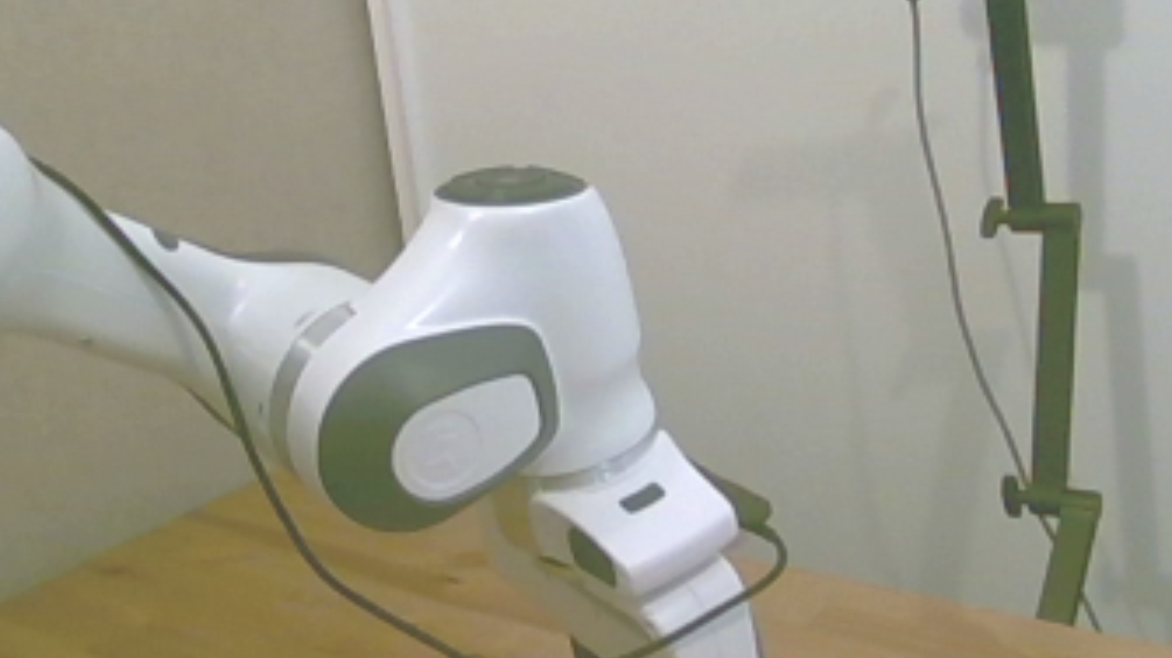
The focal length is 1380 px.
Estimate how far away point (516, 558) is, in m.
0.745
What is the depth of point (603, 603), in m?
0.666
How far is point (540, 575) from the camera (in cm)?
72.4
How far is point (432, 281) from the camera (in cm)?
57.7
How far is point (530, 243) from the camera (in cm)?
58.3
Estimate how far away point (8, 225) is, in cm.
47.1
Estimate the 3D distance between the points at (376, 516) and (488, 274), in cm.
11.0
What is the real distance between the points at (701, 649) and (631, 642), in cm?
5.5
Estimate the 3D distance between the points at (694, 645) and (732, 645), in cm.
2.1
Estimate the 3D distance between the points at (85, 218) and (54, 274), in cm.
2.8
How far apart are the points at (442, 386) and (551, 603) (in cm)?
21.8
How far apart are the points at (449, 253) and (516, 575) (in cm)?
24.4
